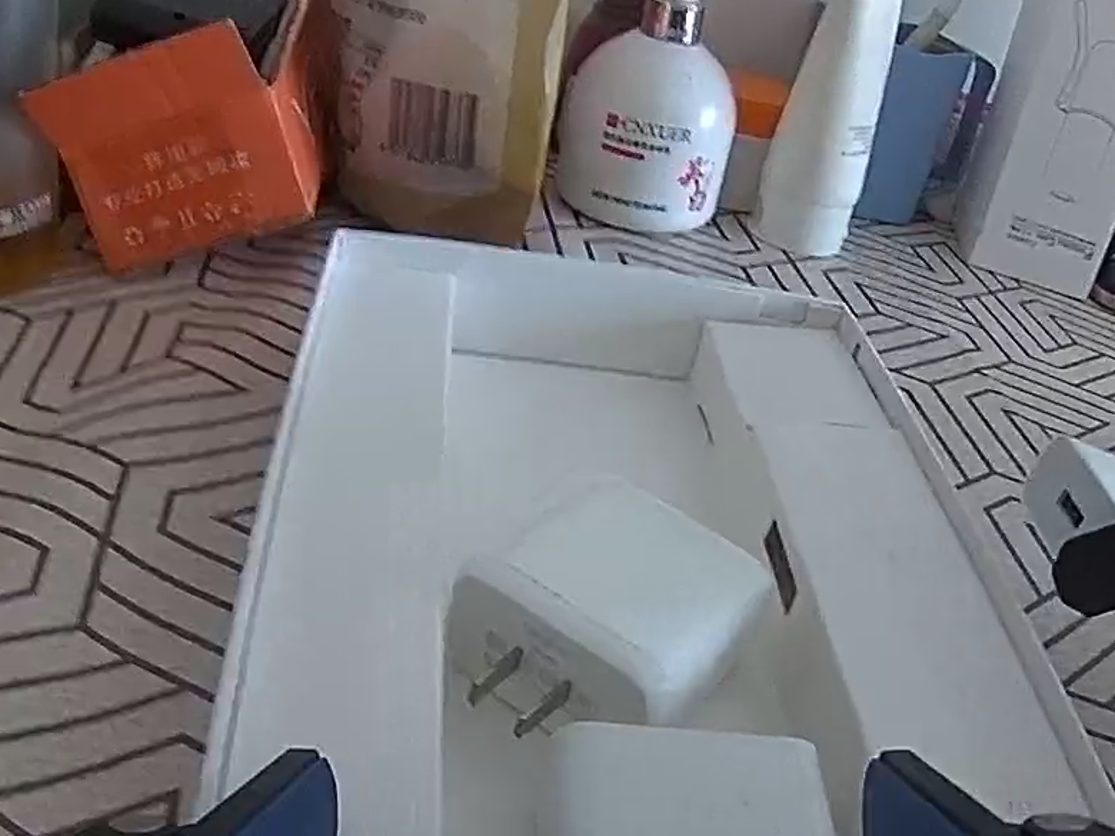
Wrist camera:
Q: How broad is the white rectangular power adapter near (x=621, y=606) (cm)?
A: 5.3cm or so.
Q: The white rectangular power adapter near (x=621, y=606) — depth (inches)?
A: 8.6in or so.
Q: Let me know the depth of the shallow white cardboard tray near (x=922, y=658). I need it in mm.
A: Approximately 226mm.
